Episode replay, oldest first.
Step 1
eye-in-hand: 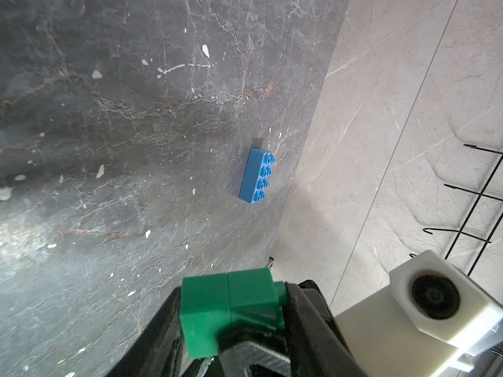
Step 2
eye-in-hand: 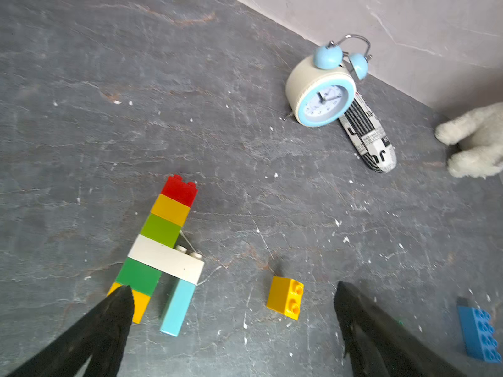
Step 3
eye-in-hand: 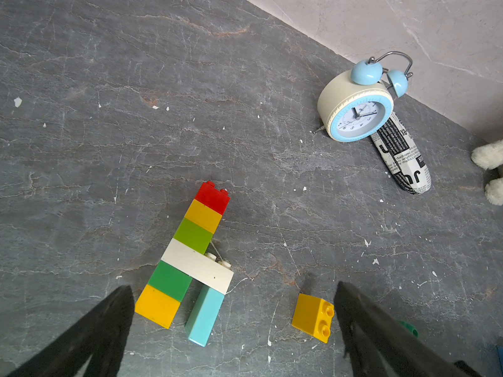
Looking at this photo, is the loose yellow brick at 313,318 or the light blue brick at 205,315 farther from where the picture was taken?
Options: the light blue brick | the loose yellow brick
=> the loose yellow brick
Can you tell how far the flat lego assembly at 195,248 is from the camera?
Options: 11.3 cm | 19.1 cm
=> 19.1 cm
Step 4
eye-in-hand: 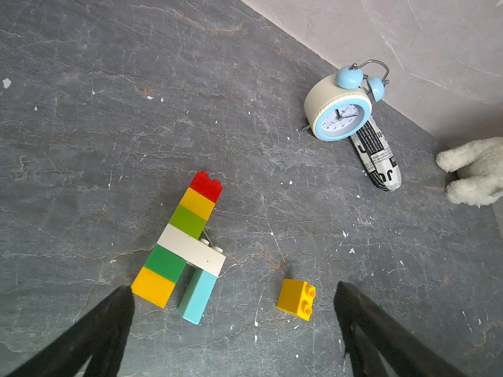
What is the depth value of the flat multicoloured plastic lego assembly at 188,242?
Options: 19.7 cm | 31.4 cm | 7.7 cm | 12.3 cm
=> 19.7 cm
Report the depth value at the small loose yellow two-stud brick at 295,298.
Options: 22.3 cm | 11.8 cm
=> 22.3 cm
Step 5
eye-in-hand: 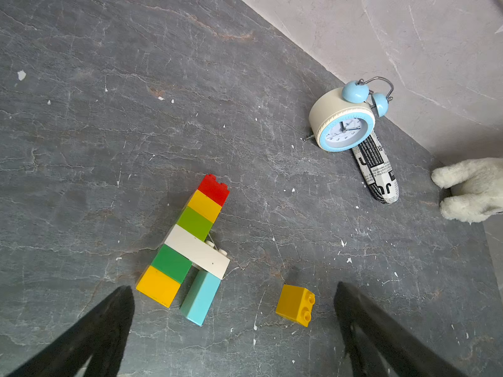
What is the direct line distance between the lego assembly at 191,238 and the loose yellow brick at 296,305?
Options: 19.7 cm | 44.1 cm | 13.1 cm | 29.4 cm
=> 13.1 cm
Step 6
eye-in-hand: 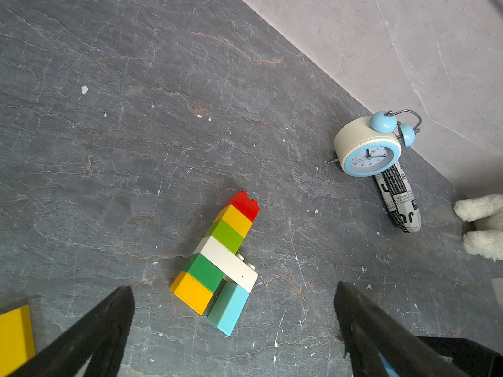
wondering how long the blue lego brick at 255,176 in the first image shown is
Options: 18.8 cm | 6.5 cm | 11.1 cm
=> 6.5 cm
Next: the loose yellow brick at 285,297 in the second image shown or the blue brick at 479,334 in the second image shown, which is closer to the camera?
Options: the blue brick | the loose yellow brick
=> the loose yellow brick
